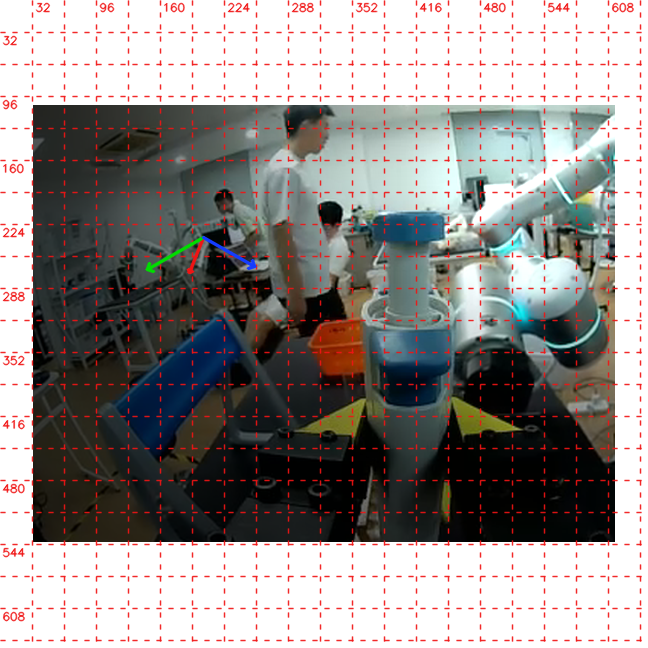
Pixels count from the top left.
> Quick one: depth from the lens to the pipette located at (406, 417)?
It's about 8.4 centimetres away.
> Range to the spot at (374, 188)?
About 508.3 centimetres from the camera.
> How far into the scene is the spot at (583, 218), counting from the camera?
196.1 centimetres.
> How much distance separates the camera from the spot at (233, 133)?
407.4 centimetres.
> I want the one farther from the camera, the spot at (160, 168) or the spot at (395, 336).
The spot at (160, 168), I'd say.
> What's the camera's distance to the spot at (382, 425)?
It's about 9.0 centimetres away.
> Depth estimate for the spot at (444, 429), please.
8.8 centimetres.
